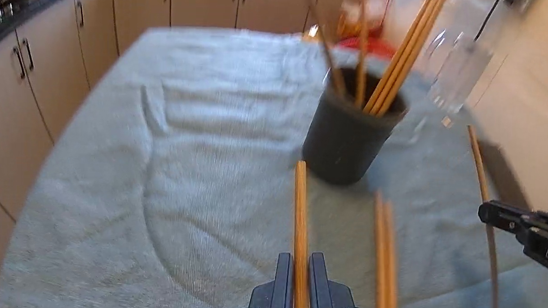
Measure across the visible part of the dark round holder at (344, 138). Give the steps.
Real span ≈ 7.1 cm
Edge pixels: (316, 111), (380, 148)
Span in pixels = √((380 − 316)² + (148 − 111)²) = 74 px
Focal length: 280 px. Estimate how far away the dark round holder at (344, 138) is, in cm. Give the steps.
Depth = focal length × real span ÷ span in pixels = 280 × 7.1 ÷ 74 = 26.9 cm
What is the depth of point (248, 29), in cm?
129.7
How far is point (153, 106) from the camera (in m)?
0.30
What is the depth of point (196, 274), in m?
0.20
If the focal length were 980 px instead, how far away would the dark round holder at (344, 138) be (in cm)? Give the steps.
Depth = focal length × real span ÷ span in pixels = 980 × 7.1 ÷ 74 = 94.0 cm
